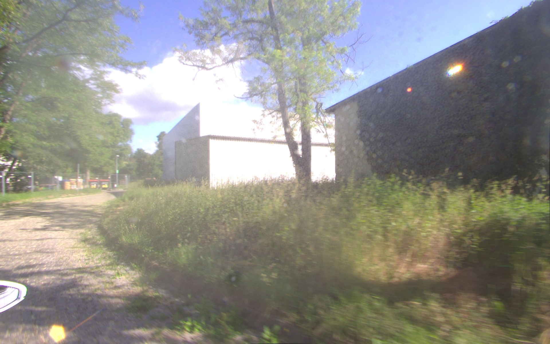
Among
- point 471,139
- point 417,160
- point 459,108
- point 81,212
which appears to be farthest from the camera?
point 81,212

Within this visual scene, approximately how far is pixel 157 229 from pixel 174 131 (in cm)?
7291

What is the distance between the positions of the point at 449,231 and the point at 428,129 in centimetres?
567

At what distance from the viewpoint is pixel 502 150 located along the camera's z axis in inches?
299

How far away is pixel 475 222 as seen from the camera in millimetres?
4441

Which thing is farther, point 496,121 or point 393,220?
point 496,121

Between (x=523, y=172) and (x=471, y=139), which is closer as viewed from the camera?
(x=523, y=172)

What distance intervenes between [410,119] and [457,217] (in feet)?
19.1

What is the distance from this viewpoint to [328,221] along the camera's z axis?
438cm

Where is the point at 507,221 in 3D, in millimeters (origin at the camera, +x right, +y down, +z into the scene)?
(2981, 550, 3616)

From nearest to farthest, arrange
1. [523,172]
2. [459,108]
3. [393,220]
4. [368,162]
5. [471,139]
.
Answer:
[393,220] < [523,172] < [471,139] < [459,108] < [368,162]

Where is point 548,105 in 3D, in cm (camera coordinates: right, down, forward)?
(666, -167, 685)

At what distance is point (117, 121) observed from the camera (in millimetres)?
76719

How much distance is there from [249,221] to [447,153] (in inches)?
268

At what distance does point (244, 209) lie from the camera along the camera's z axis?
573 centimetres

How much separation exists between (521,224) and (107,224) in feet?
33.9

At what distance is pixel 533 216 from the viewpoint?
375 centimetres

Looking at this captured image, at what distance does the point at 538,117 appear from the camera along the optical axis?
6855 mm

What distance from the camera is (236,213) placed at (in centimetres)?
548

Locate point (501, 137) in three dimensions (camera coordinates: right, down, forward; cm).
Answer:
(609, -102, 756)

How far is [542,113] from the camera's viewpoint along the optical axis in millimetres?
6775

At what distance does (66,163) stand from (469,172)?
30757 mm

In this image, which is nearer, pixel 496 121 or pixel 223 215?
pixel 223 215
